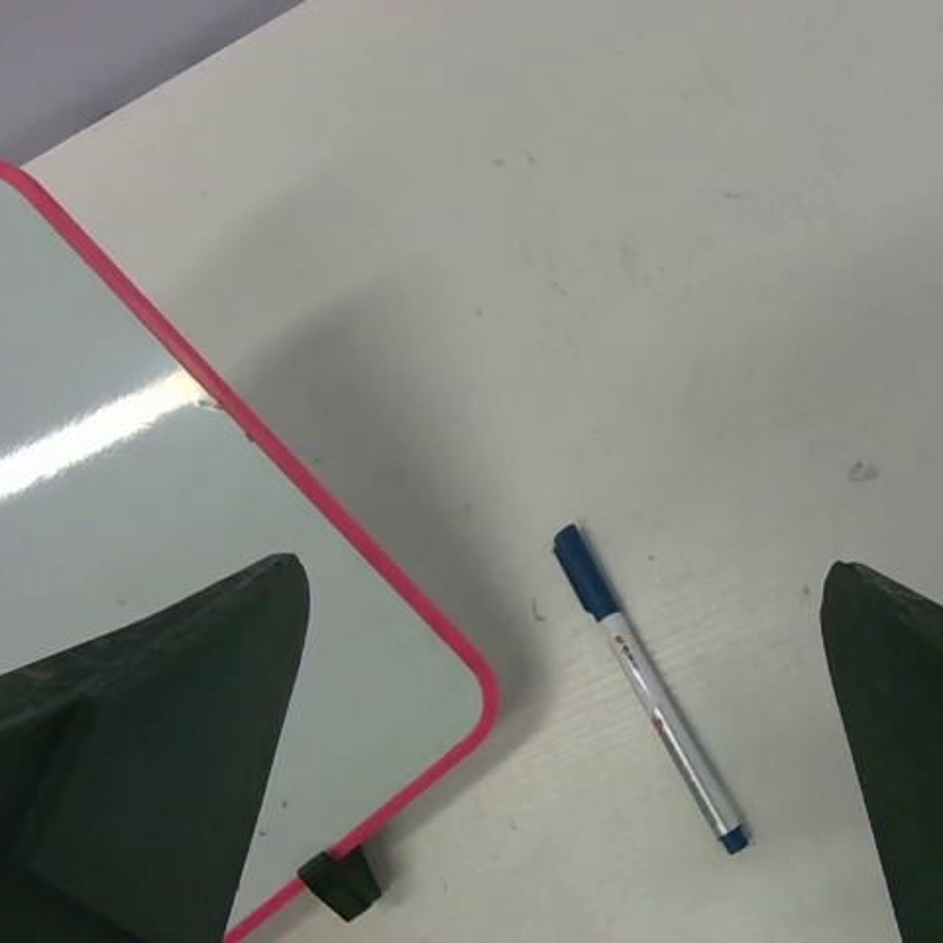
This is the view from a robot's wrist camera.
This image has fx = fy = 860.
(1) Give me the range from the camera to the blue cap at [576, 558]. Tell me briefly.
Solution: Maybe 358 mm.
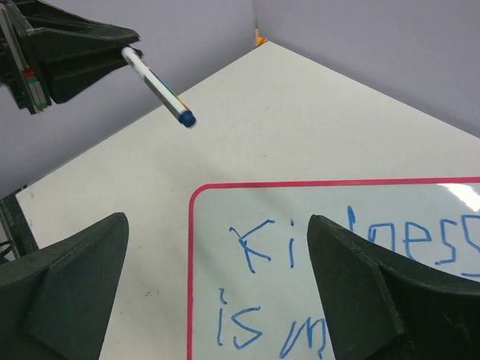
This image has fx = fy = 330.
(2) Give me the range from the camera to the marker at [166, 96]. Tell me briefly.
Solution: Maybe 224 mm.
